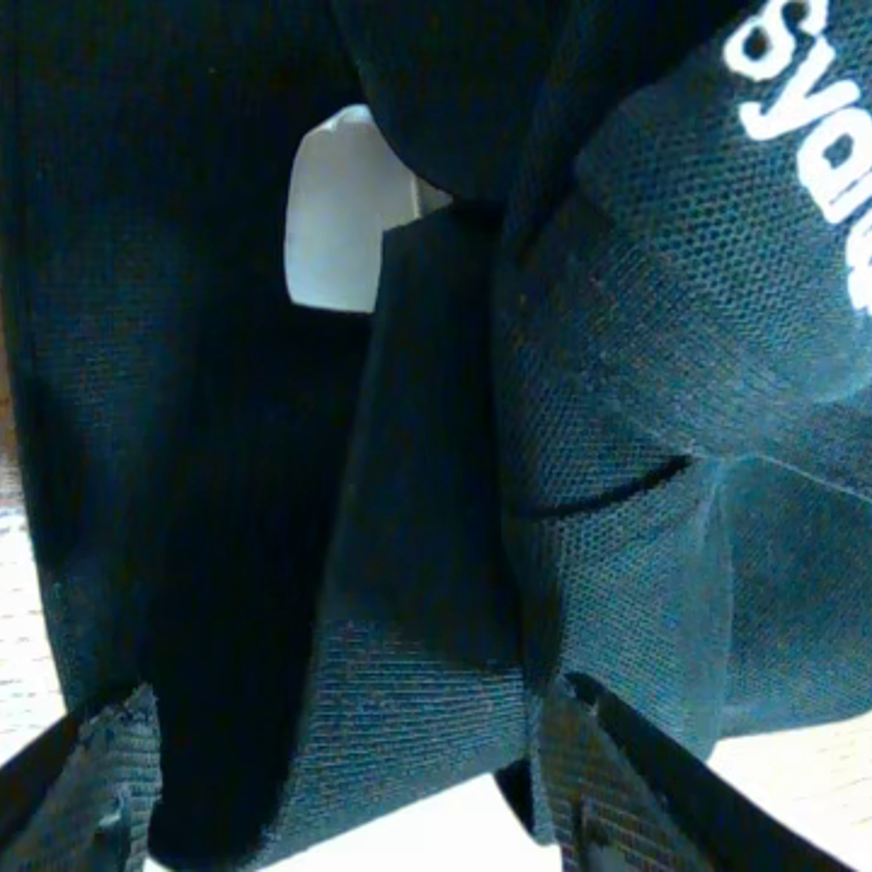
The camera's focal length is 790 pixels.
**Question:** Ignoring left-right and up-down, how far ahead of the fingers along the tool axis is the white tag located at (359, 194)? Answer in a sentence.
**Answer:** Only counting the approach direction, the white tag located at (359, 194) is forward of the fingertip plane by 43 millimeters.

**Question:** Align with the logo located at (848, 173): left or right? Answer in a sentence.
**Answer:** Relative to the gripper, the logo located at (848, 173) is on the right.

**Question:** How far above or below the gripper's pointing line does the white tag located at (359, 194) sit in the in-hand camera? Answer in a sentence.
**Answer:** The TCP, moving up or down in the tool frame to center on the white tag located at (359, 194), needs to go 54 millimeters up.

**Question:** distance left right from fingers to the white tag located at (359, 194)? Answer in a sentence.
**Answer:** The side offset from the fingertips to the white tag located at (359, 194) works out to 2 millimeters to the right.

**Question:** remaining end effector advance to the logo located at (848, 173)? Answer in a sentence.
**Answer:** Along the tool axis, the logo located at (848, 173) sits beyond the tool tip by 5 millimeters.

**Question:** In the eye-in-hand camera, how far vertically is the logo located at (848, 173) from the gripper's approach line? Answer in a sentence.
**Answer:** To bring the jaws onto the logo located at (848, 173) vertically in the wrist view, the gripper should travel 62 millimeters up.

